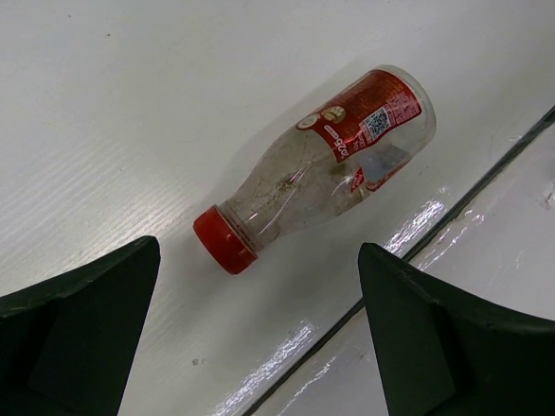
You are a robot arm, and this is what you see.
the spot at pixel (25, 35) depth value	21.9 cm
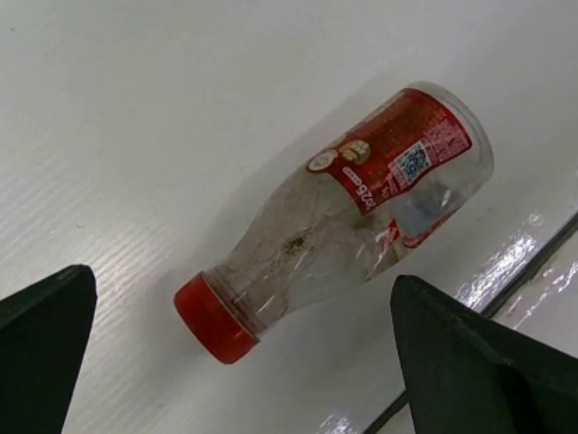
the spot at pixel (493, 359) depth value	8.7 cm
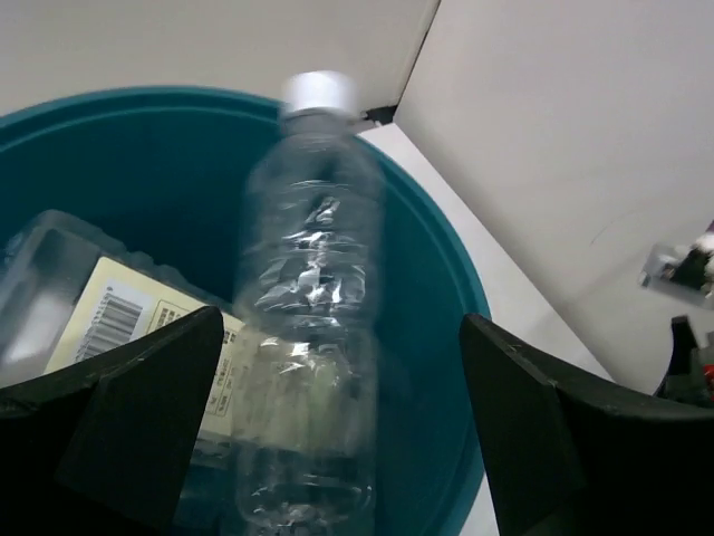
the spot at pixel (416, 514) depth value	17.9 cm
